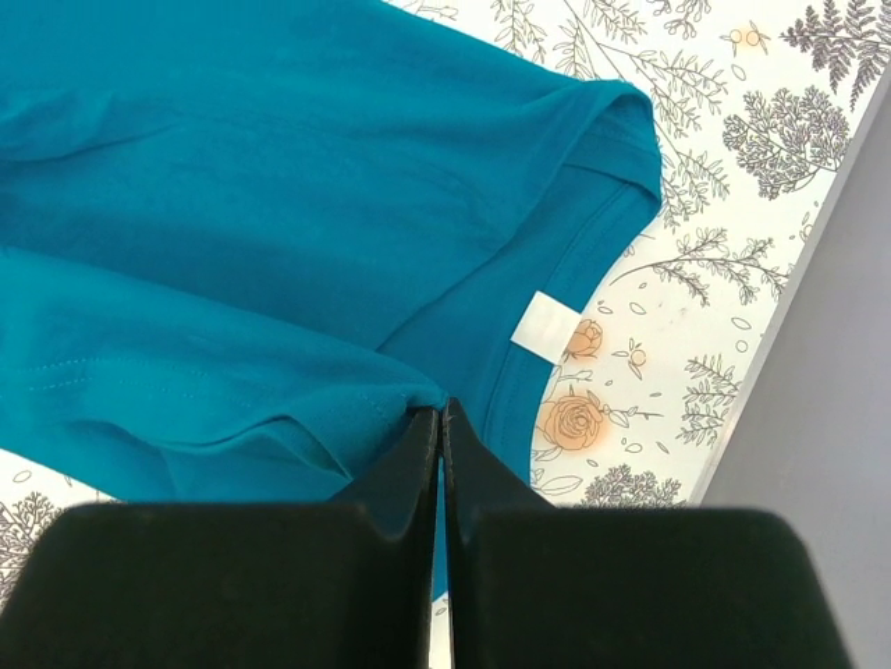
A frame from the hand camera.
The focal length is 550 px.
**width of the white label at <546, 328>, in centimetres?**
approximately 2.3 cm

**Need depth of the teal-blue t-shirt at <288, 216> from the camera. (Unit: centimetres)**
approximately 22.9 cm

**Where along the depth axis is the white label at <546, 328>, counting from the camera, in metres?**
approximately 0.246 m

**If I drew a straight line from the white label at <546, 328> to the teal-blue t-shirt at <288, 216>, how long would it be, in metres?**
approximately 0.121 m

